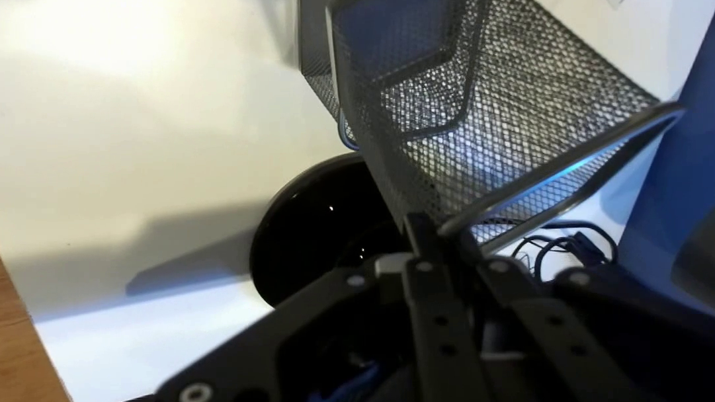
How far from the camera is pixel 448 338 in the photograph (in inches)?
3.65

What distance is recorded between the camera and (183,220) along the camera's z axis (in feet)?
1.337

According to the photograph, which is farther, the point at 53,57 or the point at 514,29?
the point at 53,57

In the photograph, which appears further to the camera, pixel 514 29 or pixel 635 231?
pixel 635 231

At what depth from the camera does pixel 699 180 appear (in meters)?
0.580

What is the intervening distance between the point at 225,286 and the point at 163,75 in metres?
0.212

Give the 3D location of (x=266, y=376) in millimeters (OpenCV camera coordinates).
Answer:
(-17, 32, 89)

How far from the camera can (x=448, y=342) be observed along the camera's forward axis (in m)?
0.092

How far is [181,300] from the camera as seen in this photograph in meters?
0.449

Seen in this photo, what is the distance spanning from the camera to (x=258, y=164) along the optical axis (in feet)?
1.350

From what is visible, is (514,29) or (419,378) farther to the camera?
(514,29)

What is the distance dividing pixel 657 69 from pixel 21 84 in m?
0.603

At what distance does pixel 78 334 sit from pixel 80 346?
1.5 centimetres

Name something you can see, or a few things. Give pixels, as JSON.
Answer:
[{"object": "standing holder", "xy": [318, 28]}]

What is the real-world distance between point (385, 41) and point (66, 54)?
225mm

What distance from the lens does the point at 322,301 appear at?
111 millimetres

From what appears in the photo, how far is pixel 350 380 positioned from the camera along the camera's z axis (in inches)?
4.70

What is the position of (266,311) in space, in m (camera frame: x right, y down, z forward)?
(-0.095, 0.115, 0.505)
